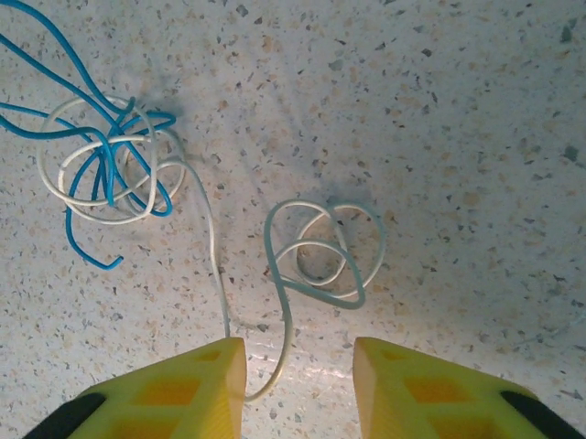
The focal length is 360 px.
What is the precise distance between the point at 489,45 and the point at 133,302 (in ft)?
0.524

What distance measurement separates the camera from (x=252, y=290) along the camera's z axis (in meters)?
0.133

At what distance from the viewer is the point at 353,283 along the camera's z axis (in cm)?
12.0

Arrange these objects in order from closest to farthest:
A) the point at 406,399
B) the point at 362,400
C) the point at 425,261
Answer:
the point at 406,399, the point at 362,400, the point at 425,261

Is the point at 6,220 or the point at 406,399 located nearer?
the point at 406,399

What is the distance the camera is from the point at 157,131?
13.9 cm

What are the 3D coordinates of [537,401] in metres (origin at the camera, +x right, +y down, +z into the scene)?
(0.042, 0.031, 0.061)

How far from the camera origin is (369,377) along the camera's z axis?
0.080 meters

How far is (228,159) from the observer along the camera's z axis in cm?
13.1

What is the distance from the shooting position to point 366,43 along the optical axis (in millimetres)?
111

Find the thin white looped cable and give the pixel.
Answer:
(320, 248)

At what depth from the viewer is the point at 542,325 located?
10.2 cm

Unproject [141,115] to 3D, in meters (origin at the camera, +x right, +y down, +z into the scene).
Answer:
(-0.058, -0.041, 0.135)

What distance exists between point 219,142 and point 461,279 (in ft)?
0.310

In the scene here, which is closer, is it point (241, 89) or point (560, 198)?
point (560, 198)

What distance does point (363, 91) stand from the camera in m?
0.113

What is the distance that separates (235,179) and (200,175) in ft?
0.051

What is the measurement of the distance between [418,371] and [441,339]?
46 mm
